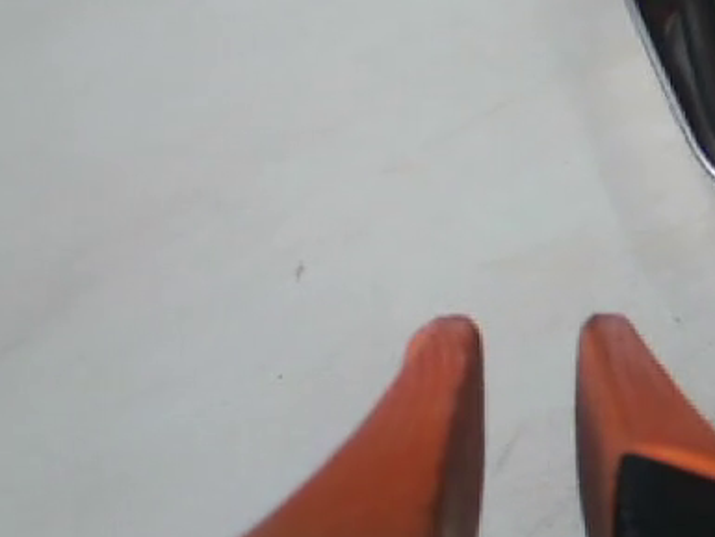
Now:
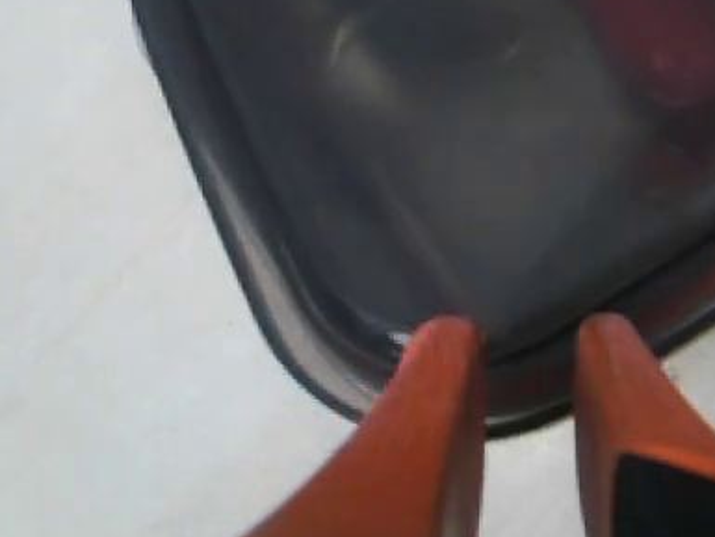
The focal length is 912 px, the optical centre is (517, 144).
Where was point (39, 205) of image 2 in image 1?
[446, 51]
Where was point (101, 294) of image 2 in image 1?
[479, 119]
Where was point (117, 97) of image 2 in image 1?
[516, 0]
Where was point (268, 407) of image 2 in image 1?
[581, 220]
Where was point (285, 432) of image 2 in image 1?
[589, 238]
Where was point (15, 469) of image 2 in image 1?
[398, 205]
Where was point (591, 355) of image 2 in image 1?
on the gripper
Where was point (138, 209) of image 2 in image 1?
[516, 74]
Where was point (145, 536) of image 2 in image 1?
[480, 270]
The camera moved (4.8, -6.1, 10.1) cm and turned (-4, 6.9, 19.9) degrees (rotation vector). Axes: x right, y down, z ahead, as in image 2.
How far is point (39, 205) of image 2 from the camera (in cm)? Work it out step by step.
Match in image 1: (446, 51)
Lens distortion: small
With the camera's turn undone = (446, 51) rotated by (4, -6.9, -19.9) degrees = (295, 35)
Parallax in x = 295 − 39 = 256 px
Pixels from centre = 295 − 517 = -222 px
Depth = (focal length × move right − pixels from centre × move ahead) / parallax = (912 × 4.8 − (-222) × 10.1) / 256 = (4377.6 − (-2242.2)) / 256 = 6619.8 / 256 = 25.9 cm
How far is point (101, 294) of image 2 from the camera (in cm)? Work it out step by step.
Match in image 1: (479, 119)
Lens distortion: small
With the camera's turn undone = (479, 119) rotated by (4, -6.9, -19.9) degrees = (352, 89)
Parallax in x = 352 − 101 = 251 px
Pixels from centre = 352 − 517 = -165 px
Depth = (focal length × move right − pixels from centre × move ahead) / parallax = (912 × 4.8 − (-165) × 10.1) / 251 = (4377.6 − (-1666.5)) / 251 = 6044.1 / 251 = 24.1 cm
